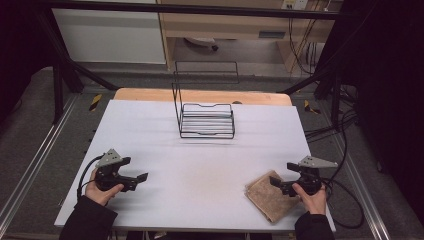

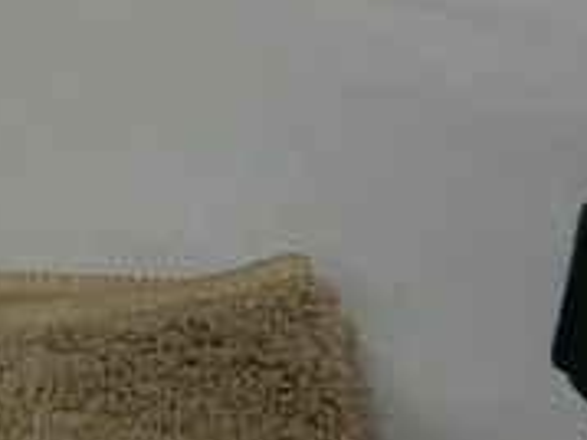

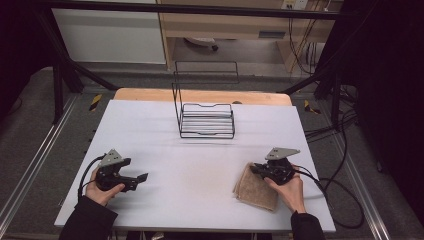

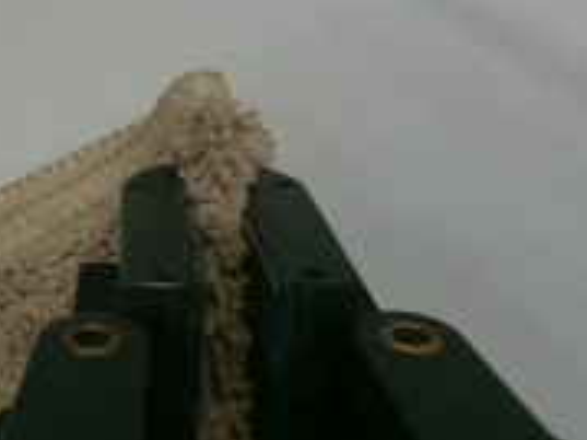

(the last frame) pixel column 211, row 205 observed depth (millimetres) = 99
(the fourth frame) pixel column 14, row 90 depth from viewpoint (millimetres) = 167
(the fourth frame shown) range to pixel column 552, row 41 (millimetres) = 193
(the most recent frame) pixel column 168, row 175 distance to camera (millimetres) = 104
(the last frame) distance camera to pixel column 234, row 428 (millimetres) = 89
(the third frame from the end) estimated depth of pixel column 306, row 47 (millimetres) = 210
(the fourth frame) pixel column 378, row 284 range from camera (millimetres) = 156
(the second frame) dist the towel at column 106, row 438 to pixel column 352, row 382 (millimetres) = 50
